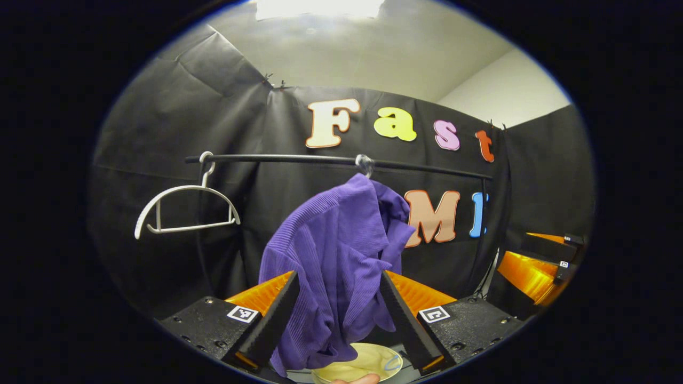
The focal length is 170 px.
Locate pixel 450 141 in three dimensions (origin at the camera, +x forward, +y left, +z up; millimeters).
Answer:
(765, -606, 338)

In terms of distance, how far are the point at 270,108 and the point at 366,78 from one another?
1.363 metres

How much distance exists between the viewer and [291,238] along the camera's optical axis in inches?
7.51

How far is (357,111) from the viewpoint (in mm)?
743

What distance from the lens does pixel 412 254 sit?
0.697 meters

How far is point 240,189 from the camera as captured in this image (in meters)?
0.599

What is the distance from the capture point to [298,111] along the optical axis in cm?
75.5

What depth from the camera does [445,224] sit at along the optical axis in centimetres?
70.9

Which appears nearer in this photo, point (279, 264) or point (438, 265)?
point (279, 264)

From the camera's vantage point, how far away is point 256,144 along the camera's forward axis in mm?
658

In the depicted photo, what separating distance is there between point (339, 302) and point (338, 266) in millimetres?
80

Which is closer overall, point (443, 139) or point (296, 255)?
point (296, 255)

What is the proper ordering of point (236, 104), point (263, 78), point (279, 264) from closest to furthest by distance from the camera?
point (279, 264), point (236, 104), point (263, 78)

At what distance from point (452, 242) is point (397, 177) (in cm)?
48.2

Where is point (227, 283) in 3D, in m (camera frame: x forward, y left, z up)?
(0.491, 0.465, -0.412)

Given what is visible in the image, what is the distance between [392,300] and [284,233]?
0.471 ft

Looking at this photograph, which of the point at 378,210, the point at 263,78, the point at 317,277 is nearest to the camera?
the point at 317,277

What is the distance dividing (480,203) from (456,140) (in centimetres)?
42.9

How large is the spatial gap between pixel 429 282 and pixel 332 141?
93.0 centimetres

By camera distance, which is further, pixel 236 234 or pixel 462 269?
pixel 462 269

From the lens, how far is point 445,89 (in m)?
1.450

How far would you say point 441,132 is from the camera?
2.522 ft

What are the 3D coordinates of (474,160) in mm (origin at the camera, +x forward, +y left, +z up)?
(763, -786, 230)
